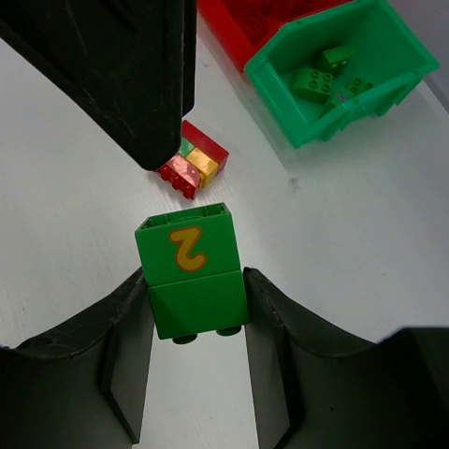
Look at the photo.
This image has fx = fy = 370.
**Question:** To protect a centred gripper from the green bin seen at (390, 60), on which side should a bumper pad go, left or right?
**Answer:** Right

**Question:** If the green brick seen at (203, 304) and the yellow brick seen at (198, 159) were towed in a line straight toward the camera, would the green brick seen at (203, 304) be in front?
**Answer:** Yes

